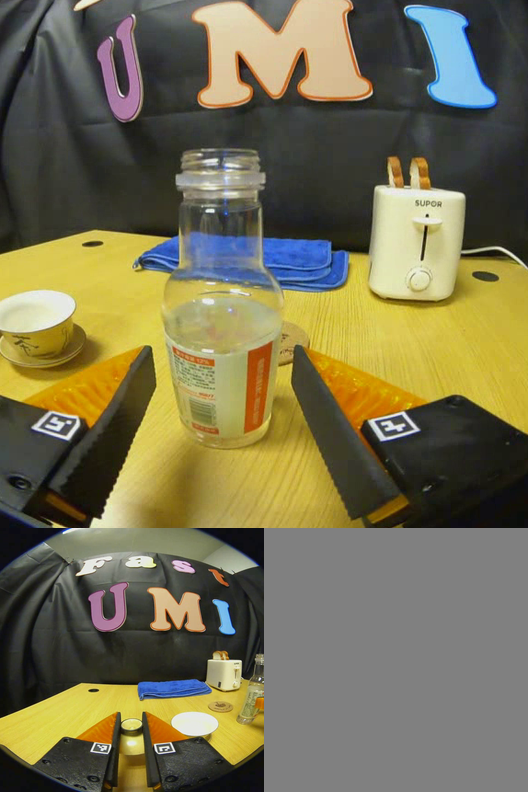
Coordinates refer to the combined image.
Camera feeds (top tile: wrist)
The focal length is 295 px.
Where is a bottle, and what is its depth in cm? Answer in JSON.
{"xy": [221, 318], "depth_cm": 10.1}
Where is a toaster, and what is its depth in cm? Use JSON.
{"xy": [415, 240], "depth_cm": 28.7}
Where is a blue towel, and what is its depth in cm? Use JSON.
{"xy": [285, 259], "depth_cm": 43.6}
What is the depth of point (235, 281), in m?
0.106
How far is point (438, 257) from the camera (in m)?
0.275
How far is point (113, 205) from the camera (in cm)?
70.9
